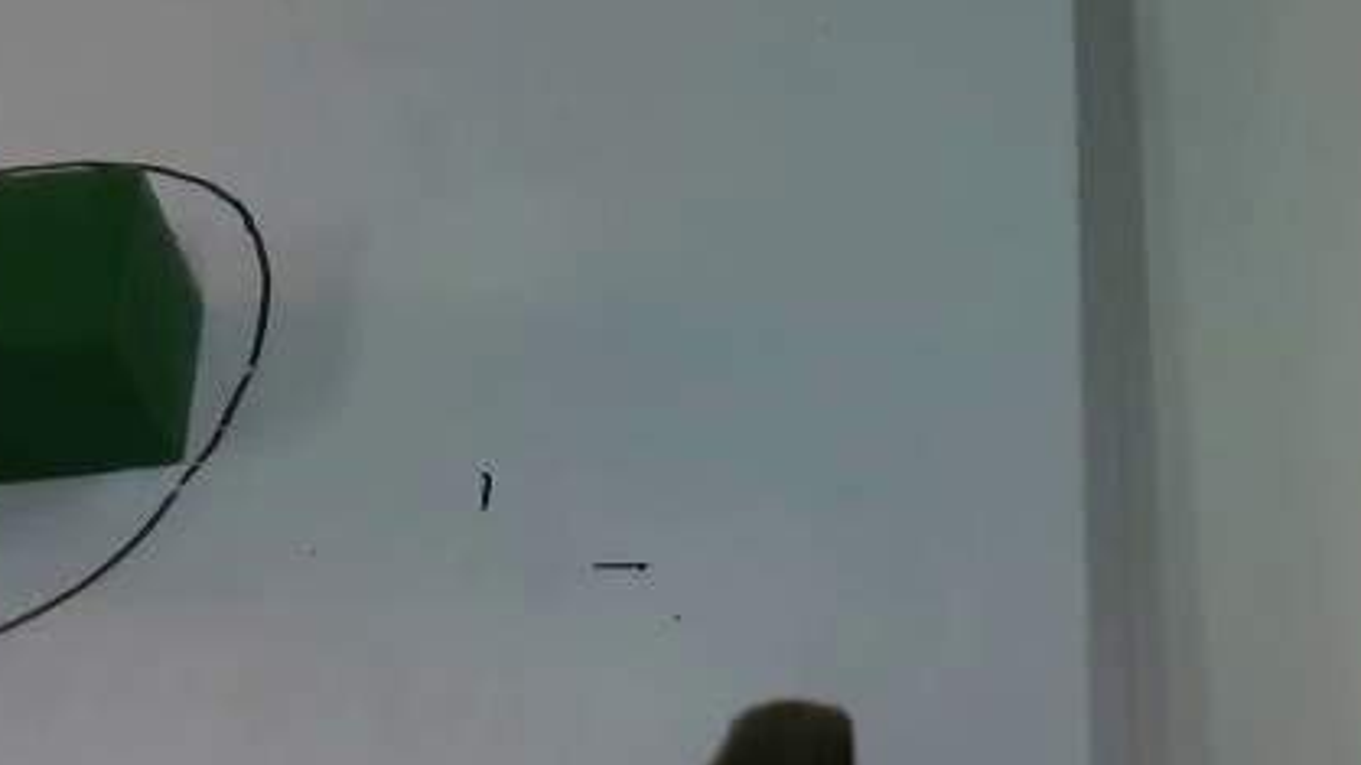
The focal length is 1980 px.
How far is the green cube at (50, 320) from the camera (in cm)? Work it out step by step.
Real span ≈ 6.7 cm
Opposite edges: (50, 174), (50, 476)
Span in pixels = 476 - 174 = 302 px
Distance = focal length · real span / span in pixels = 1980 · 6.7 / 302 = 43.9 cm
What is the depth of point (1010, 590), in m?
0.428
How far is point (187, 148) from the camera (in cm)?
51.3
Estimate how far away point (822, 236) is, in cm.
49.5
